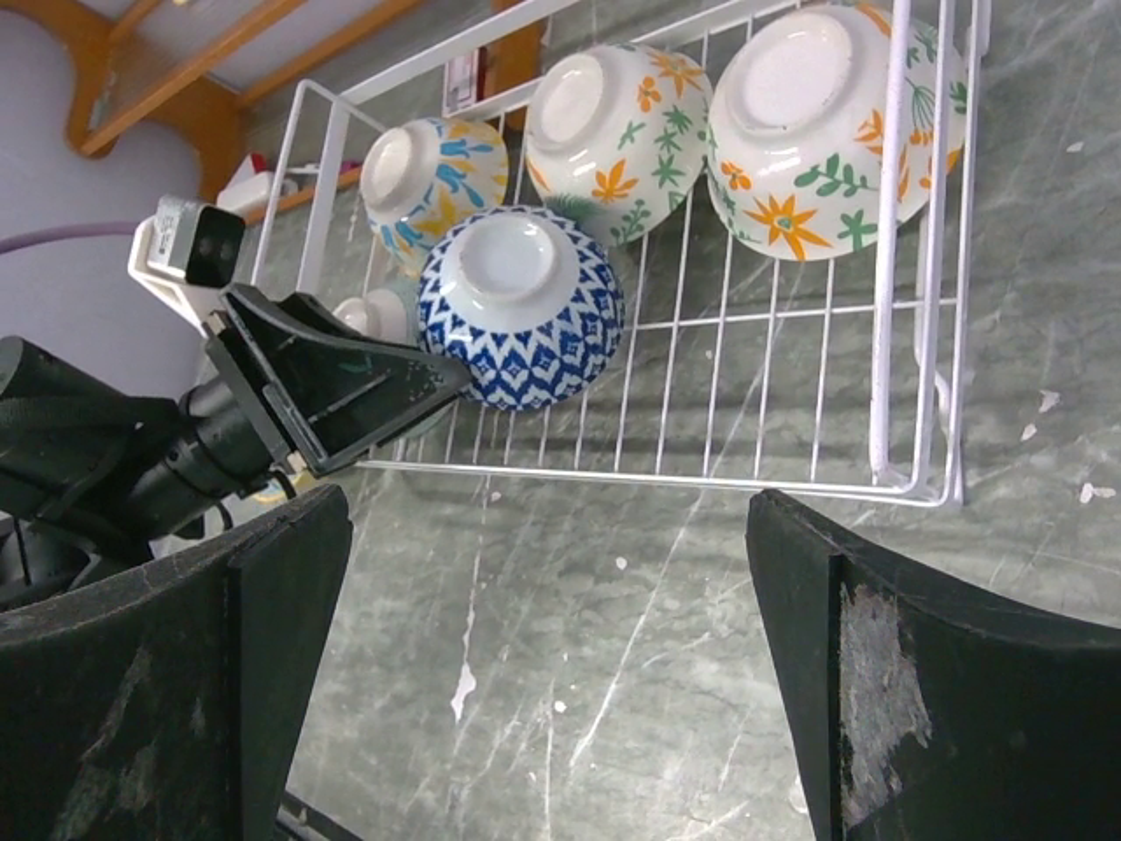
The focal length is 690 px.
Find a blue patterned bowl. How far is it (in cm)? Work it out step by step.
Pixel: (519, 289)
Endpoints: (419, 308), (622, 308)
Apparent size = 622 - 419 = 203 px
Actual size ≈ 10.6 cm
Distance from the camera = focal length · actual size / apparent size = 690 · 10.6 / 203 = 36.0 cm
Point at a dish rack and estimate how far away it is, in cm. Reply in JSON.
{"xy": [853, 419], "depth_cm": 34.0}
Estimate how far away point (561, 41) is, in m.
0.523
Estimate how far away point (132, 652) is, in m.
0.072
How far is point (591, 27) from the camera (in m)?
0.507
